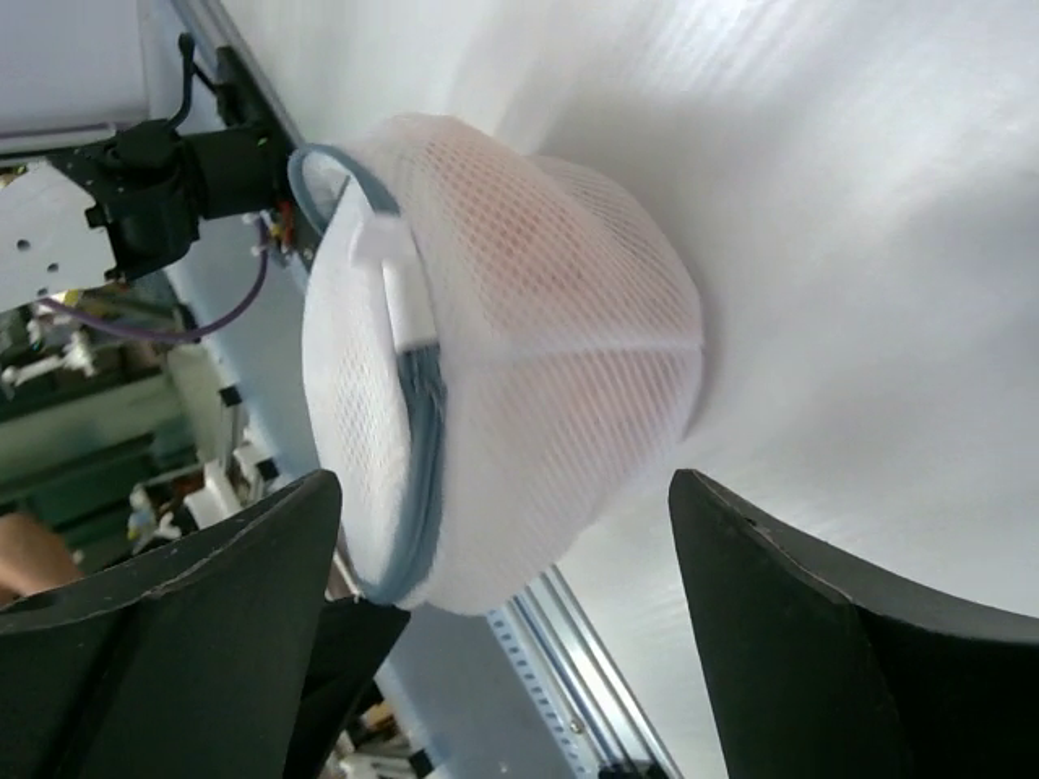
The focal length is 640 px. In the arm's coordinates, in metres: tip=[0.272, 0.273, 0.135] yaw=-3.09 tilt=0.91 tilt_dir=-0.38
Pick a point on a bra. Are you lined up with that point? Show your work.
Bra: at (544, 244)
Going straight down, the gripper lands at: (777, 336)
Offset right in the image ≈ -0.036 m
Offset up in the image ≈ 0.039 m
Image right, in the arm's axes = (cos(yaw), sin(yaw)) = (cos(-3.09), sin(-3.09)) = (-0.999, -0.052)
Image up, in the arm's axes = (-sin(yaw), cos(yaw)) = (0.052, -0.999)
Move = offset right × image right + offset up × image up = -0.036 × (-0.999, -0.052) + 0.039 × (0.052, -0.999) = (0.038, -0.037) m
Goal = tip + move = (0.272, 0.273) + (0.038, -0.037) = (0.310, 0.236) m
Distance to move = √(0.038² + (-0.037)²) = 0.053 m
Lined up (within 0.02 m)? 0.053 ≥ 0.02, so no
